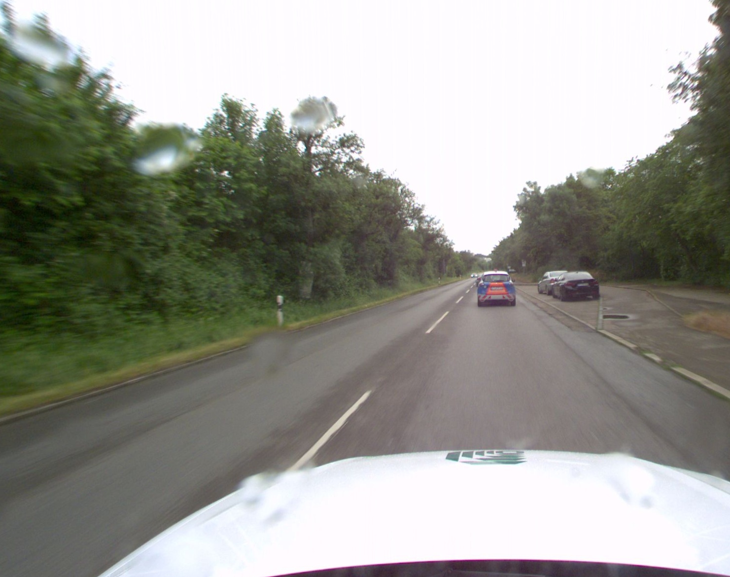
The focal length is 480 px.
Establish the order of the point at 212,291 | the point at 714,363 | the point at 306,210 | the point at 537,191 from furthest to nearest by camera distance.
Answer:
1. the point at 537,191
2. the point at 306,210
3. the point at 212,291
4. the point at 714,363

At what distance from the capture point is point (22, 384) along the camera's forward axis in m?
9.63

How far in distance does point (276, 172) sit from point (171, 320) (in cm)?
974

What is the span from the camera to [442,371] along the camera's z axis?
7.38 metres

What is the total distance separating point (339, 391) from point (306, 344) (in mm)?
5757

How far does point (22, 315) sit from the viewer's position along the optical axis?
482 inches

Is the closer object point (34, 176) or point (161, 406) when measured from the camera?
point (161, 406)

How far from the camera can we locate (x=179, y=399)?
746 centimetres

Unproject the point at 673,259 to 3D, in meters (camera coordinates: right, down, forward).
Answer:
(27.56, -2.52, 37.77)

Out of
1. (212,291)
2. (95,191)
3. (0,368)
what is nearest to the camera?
(0,368)

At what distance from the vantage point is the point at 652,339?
894 centimetres

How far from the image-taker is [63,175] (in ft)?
42.8

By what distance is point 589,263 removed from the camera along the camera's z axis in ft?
159

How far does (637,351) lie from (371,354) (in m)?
5.08

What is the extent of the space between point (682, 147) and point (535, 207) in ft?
145

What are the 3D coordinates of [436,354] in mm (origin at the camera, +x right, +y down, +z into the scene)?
(1376, 1209, 8858)

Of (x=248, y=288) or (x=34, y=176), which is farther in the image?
(x=248, y=288)

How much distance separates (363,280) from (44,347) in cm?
2365

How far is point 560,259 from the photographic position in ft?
165

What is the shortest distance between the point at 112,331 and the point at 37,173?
3.98 meters

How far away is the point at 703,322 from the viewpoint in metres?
9.75

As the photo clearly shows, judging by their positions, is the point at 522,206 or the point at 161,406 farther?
the point at 522,206

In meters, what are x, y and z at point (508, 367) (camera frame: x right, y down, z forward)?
(2.28, 1.24, 7.28)
